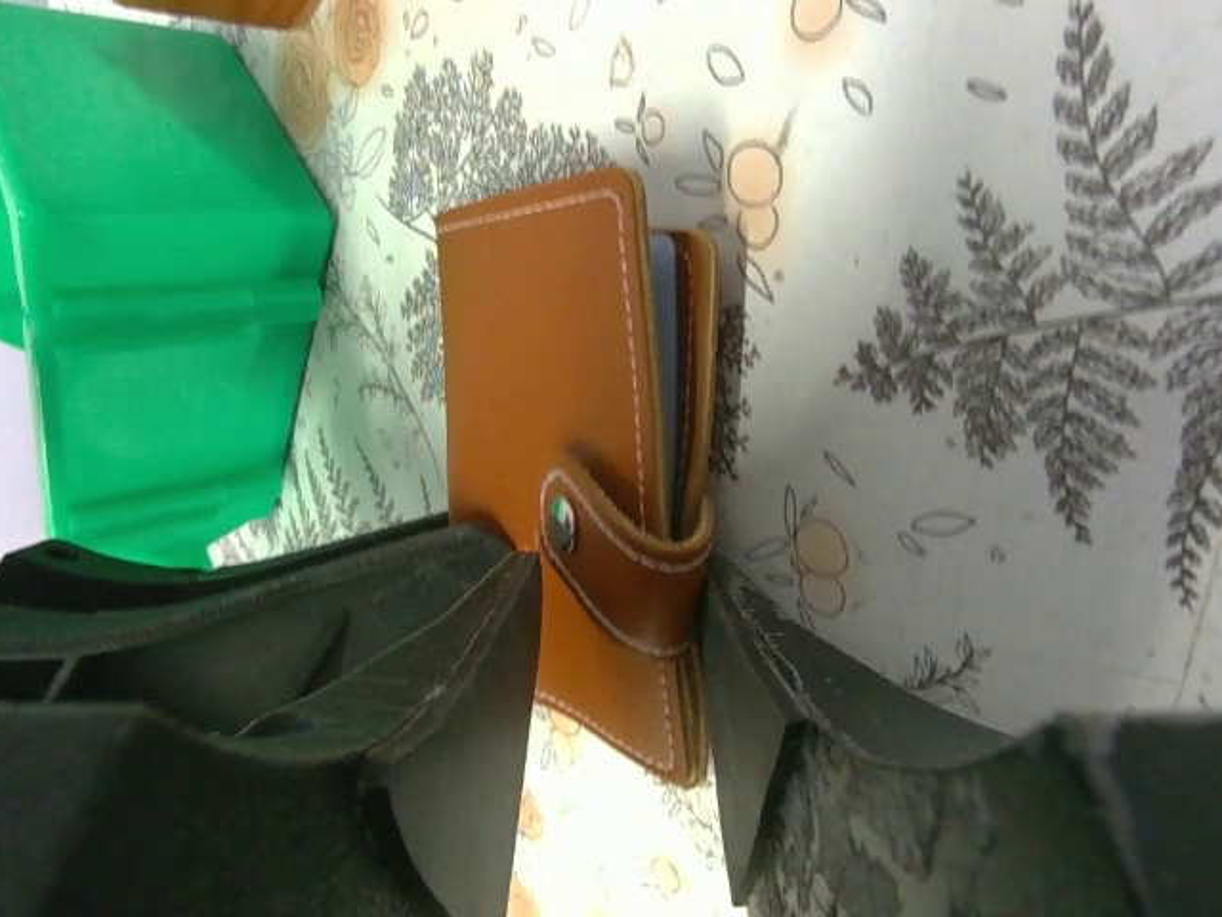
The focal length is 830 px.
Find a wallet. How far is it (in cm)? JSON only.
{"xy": [579, 295], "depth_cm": 13.9}
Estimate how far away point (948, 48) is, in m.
0.10
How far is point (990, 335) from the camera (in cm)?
10.7
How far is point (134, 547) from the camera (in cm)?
28.3
